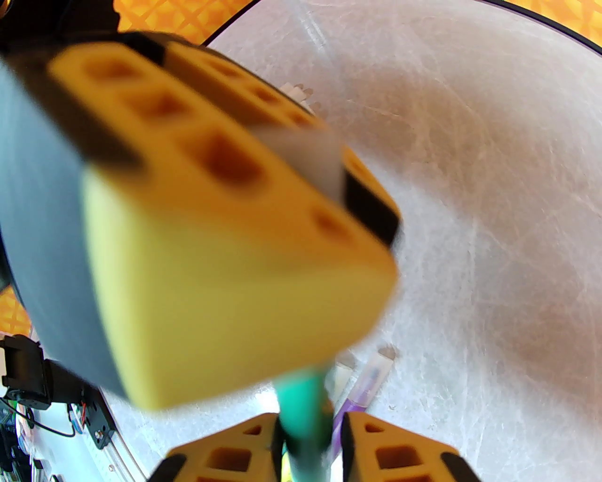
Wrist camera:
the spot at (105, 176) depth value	0.8 inches.
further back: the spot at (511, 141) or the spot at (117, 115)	The spot at (511, 141).
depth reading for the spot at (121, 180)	0.9 inches.
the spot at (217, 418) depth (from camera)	9.3 inches.
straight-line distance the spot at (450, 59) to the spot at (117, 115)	12.8 inches.
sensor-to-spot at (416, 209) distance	8.5 inches.
